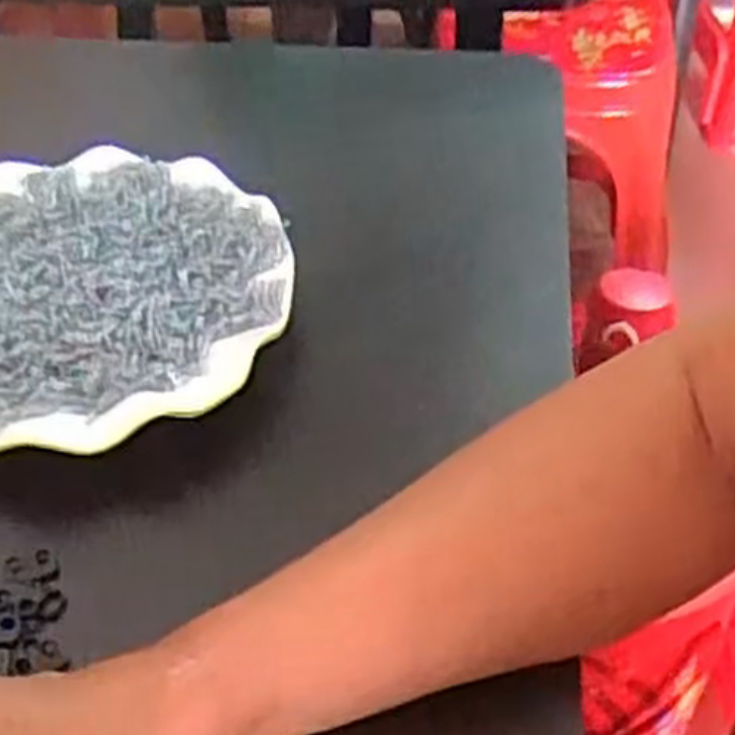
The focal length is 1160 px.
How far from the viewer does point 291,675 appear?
32.1 cm

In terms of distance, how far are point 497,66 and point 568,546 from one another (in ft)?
1.275

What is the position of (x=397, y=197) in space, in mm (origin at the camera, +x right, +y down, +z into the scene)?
(15, -83, 571)

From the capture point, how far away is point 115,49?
68.6 centimetres

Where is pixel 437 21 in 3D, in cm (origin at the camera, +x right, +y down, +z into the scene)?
(4.5, -22.0, 74.5)

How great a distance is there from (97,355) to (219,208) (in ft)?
0.324

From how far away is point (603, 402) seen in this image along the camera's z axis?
383 mm

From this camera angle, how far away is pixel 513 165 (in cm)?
59.7

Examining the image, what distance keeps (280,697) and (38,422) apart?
0.589ft

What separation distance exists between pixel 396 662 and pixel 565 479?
77 mm

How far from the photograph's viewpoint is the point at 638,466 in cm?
36.3

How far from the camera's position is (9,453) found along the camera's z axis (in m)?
0.437

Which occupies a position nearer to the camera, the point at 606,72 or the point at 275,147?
the point at 275,147

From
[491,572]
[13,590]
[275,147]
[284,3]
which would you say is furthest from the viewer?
[284,3]

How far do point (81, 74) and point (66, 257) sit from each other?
0.223 m

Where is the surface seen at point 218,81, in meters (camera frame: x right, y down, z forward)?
(-0.086, -0.164, 0.679)

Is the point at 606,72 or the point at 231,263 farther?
the point at 606,72

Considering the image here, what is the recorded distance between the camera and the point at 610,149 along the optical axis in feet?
4.266

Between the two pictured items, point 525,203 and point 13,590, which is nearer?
point 13,590

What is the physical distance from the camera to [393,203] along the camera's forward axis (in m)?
0.569

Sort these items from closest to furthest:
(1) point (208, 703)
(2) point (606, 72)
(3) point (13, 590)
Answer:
1. (1) point (208, 703)
2. (3) point (13, 590)
3. (2) point (606, 72)

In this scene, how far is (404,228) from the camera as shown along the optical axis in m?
0.560

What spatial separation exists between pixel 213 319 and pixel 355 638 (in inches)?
7.49
